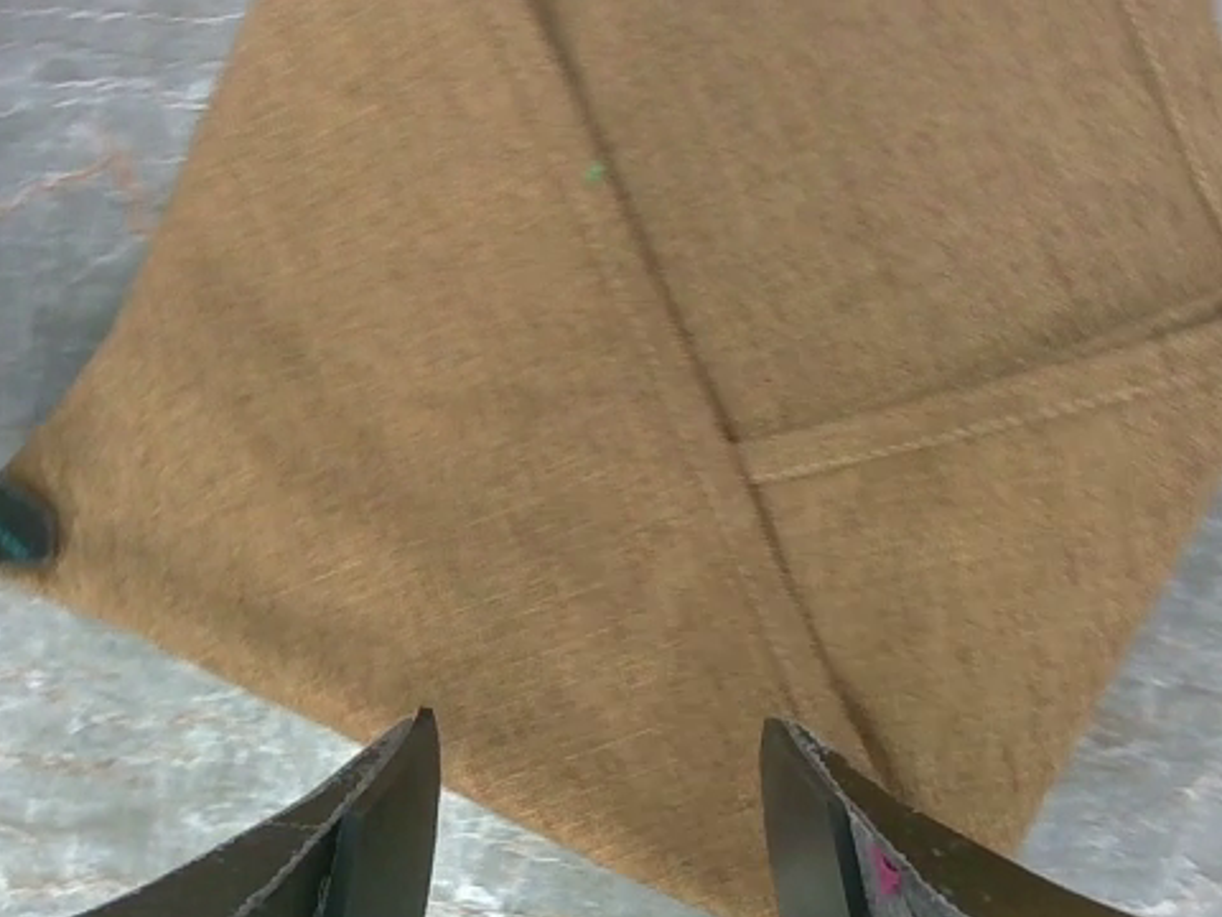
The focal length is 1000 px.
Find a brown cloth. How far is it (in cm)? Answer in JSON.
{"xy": [612, 380], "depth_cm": 23.6}
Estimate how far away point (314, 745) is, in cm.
24.8
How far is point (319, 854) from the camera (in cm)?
9.5
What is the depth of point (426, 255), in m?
0.243
